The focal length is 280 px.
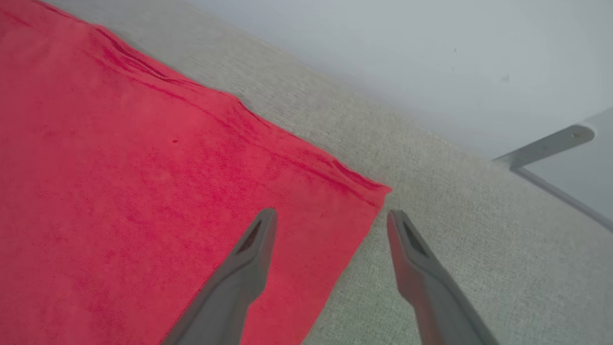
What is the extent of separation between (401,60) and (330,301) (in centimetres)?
28.1

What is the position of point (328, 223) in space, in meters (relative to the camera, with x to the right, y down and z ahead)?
(0.016, 0.037, 0.205)

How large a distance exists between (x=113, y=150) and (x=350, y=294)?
0.623ft

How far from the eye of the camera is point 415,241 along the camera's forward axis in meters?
0.089

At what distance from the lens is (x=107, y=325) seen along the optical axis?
0.168 metres

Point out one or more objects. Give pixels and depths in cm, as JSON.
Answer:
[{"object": "grey table", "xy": [476, 203], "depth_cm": 23.2}]

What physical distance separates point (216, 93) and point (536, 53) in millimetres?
298

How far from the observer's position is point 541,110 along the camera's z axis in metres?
0.312

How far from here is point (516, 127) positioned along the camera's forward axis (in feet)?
1.160

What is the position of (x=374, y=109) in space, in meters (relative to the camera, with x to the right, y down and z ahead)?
(0.059, -0.055, 0.241)

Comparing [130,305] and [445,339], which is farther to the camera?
[130,305]

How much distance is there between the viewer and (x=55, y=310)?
0.545 feet

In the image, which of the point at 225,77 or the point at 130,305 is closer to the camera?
the point at 130,305

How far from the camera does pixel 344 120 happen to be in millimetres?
234

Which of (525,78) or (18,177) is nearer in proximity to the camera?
(18,177)

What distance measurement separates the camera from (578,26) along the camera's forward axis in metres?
0.210

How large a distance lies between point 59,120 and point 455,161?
304 millimetres

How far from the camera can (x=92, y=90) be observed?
0.694ft
